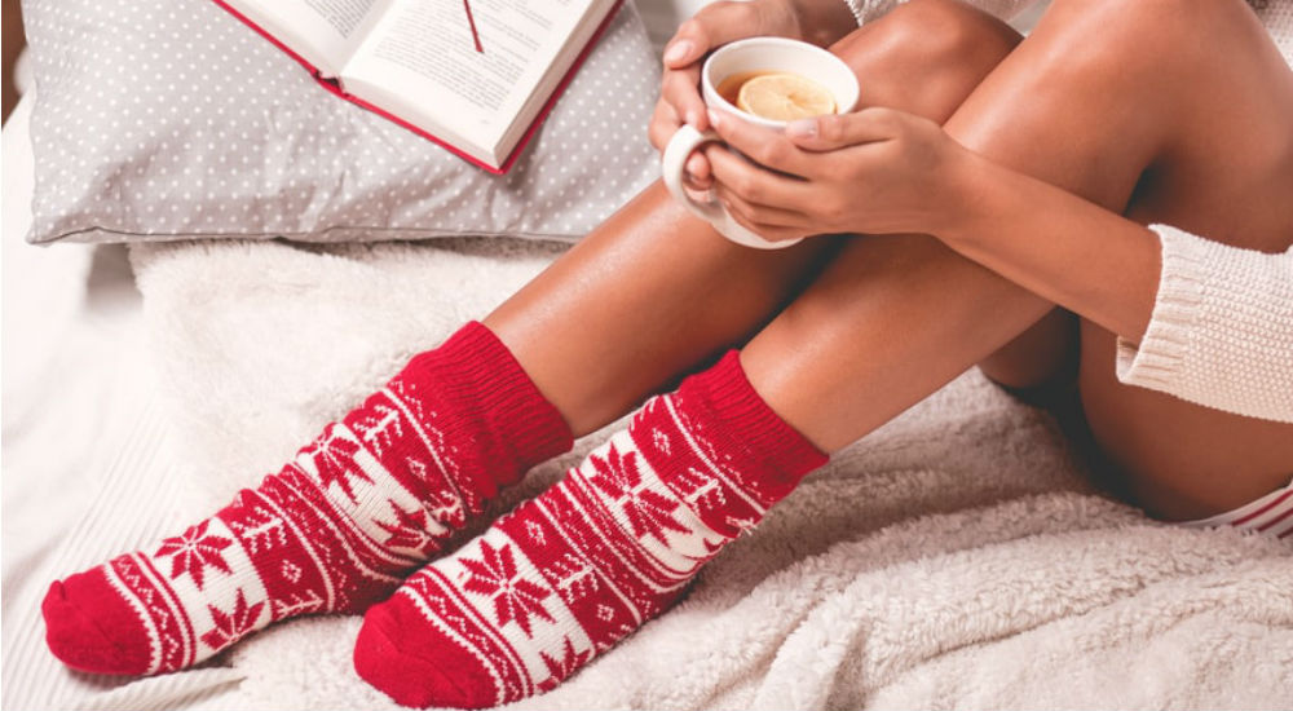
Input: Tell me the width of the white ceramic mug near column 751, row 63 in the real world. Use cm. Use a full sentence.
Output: The white ceramic mug near column 751, row 63 is approximately 10 cm in width.
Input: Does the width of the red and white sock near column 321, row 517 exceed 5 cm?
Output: Yep
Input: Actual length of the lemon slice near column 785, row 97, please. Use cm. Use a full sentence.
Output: The span of the lemon slice near column 785, row 97 along its longest direction is 5 cm.
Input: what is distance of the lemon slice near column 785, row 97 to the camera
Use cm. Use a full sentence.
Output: The camera sees the lemon slice near column 785, row 97 at a depth of 89 cm.
